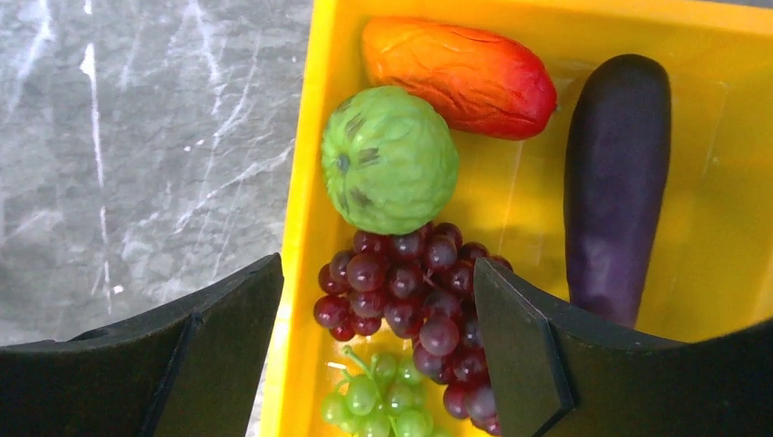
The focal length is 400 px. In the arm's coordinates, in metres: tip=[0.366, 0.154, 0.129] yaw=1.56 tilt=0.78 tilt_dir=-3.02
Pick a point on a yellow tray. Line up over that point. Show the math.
Yellow tray: at (706, 38)
Going straight down, the gripper lands at: (400, 239)
Gap right in the image ≈ 0.146 m
Gap up in the image ≈ 0.098 m
Image right, in the arm's axes = (cos(yaw), sin(yaw)) = (cos(1.56), sin(1.56)) = (0.011, 1.000)
Image up, in the arm's axes = (-sin(yaw), cos(yaw)) = (-1.000, 0.011)
Move = gap right × image right + gap up × image up = 0.146 × (0.011, 1.000) + 0.098 × (-1.000, 0.011) = (-0.096, 0.147) m
New position = tip + move = (0.366, 0.154) + (-0.096, 0.147) = (0.270, 0.301) m
Length of the move = √((-0.096)² + 0.147²) = 0.176 m
Lined up before moving (within 0.02 m)? 0.176 ≥ 0.02, so no
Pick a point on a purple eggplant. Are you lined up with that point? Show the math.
Purple eggplant: at (618, 146)
Going straight down, the gripper lands at: (400, 239)
Gap right in the image ≈ 0.113 m
Gap up in the image ≈ 0.049 m
Image right, in the arm's axes = (cos(yaw), sin(yaw)) = (cos(1.56), sin(1.56)) = (0.011, 1.000)
Image up, in the arm's axes = (-sin(yaw), cos(yaw)) = (-1.000, 0.011)
Move = gap right × image right + gap up × image up = 0.113 × (0.011, 1.000) + 0.049 × (-1.000, 0.011) = (-0.048, 0.114) m
New position = tip + move = (0.366, 0.154) + (-0.048, 0.114) = (0.318, 0.268) m
Length of the move = √((-0.048)² + 0.114²) = 0.124 m
Lined up (within 0.02 m)? 0.124 ≥ 0.02, so no
